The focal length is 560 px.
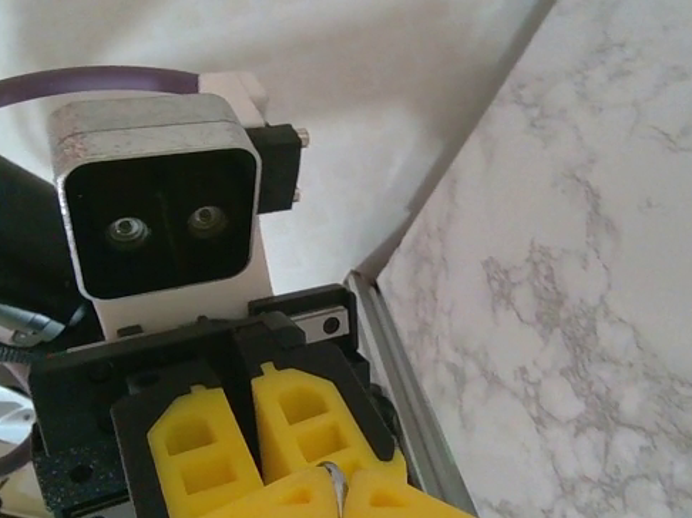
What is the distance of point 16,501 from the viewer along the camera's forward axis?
2.831m

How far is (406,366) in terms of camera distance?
516 mm

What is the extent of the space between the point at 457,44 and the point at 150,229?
580 millimetres

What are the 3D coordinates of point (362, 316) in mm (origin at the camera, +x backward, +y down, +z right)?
(-648, 67, 19)

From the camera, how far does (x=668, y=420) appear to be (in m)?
0.274

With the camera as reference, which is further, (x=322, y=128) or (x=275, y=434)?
(x=322, y=128)

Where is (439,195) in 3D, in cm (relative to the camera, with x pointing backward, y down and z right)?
(-59.9, -6.7, 9.9)

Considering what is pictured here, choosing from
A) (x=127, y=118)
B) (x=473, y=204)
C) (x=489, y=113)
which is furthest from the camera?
(x=489, y=113)

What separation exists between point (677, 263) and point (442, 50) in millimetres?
404

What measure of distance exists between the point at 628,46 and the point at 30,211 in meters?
0.419

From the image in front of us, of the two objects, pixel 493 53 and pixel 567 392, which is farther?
pixel 493 53

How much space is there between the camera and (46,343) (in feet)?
0.665

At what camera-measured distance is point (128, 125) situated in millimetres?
116

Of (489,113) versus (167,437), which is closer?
(167,437)

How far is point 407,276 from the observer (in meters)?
0.587

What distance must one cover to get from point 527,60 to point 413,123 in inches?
5.93

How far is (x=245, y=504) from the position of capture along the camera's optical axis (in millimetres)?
75

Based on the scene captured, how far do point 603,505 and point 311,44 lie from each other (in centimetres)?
50.6

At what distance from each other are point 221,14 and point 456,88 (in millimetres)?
270

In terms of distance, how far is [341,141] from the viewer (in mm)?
656

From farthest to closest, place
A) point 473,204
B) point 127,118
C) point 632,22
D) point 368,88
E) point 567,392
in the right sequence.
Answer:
point 368,88, point 473,204, point 632,22, point 567,392, point 127,118

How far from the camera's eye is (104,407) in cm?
14.2

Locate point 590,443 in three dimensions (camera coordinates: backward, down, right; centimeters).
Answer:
(-30.8, 10.3, 13.6)
